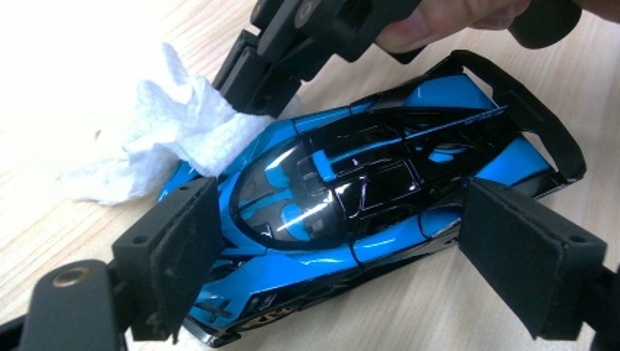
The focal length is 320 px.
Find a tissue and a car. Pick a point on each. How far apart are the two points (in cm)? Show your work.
Tissue: at (183, 126), depth ~ 10.7 cm
Car: at (342, 186), depth ~ 9.1 cm
Offset across the image ~ 5.6 cm
Depth offset = 10.7 - 9.1 = 1.6 cm
Total distance = sqrt(offset across the image**2 + depth offset**2) = sqrt(5.6**2 + 1.6**2) = 5.8 cm
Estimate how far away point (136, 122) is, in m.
0.106
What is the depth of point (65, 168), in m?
0.134
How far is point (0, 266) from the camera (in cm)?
11.5
